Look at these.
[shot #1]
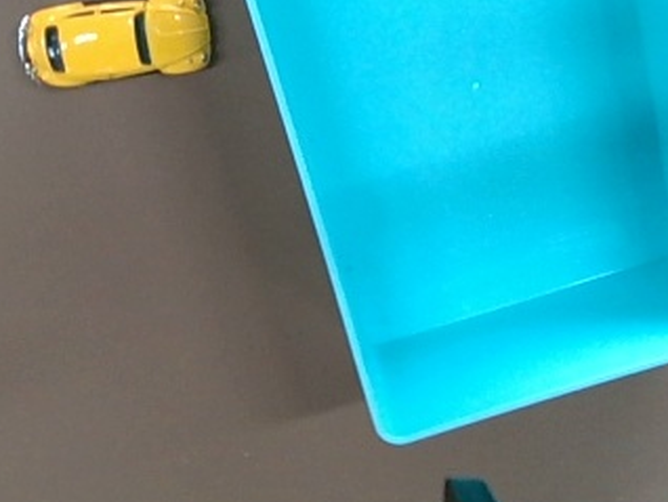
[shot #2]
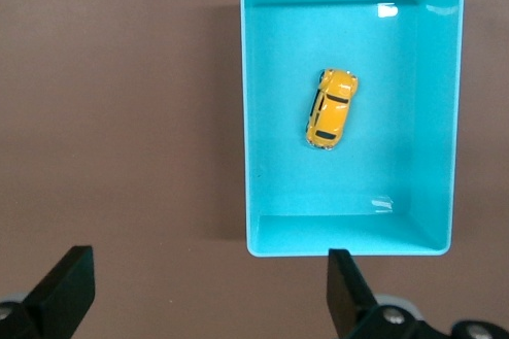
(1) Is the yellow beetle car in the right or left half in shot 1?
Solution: left
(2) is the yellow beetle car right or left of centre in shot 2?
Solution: right
